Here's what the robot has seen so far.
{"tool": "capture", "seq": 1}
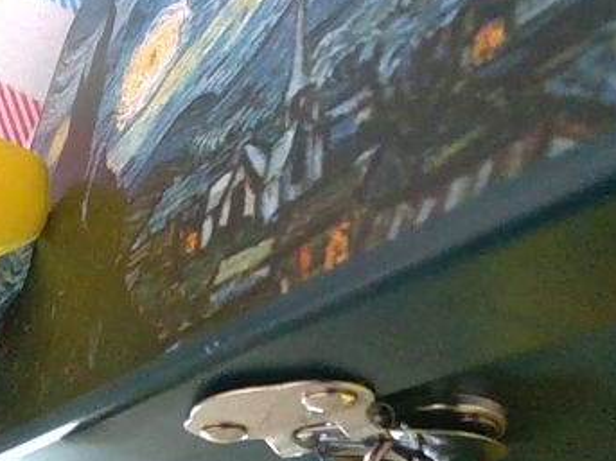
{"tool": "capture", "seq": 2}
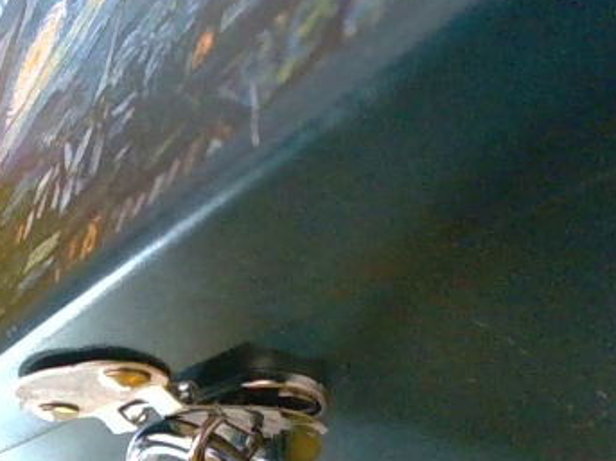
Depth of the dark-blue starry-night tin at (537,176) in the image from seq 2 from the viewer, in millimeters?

51 mm

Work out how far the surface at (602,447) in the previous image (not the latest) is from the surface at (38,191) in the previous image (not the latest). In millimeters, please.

96 mm

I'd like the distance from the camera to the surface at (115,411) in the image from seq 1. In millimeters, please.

74 mm

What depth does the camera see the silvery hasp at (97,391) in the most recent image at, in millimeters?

84 mm

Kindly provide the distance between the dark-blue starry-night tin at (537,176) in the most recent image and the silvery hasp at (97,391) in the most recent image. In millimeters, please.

58 mm

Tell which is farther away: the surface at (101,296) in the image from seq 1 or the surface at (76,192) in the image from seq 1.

the surface at (76,192) in the image from seq 1

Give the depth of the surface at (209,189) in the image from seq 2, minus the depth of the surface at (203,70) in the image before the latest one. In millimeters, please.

-37 mm

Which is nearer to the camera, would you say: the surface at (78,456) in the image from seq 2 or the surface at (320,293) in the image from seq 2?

the surface at (320,293) in the image from seq 2

